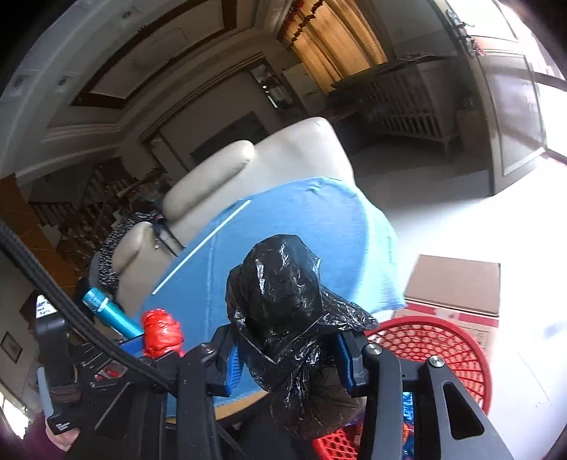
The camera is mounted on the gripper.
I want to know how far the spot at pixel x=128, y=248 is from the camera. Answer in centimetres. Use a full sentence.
The distance between the lens and the spot at pixel x=128, y=248 is 93.1 cm.

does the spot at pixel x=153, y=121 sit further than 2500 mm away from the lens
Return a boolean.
True

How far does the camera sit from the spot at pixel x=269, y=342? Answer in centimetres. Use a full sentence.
The depth of the spot at pixel x=269, y=342 is 9.6 cm.

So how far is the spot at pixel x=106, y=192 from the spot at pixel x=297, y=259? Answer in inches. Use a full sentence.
Between the spot at pixel x=106, y=192 and the spot at pixel x=297, y=259, the distance is 176.3 in.

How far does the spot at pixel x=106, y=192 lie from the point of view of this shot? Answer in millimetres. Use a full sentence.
The depth of the spot at pixel x=106, y=192 is 2908 mm.

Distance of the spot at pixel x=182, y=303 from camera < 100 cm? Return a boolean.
True

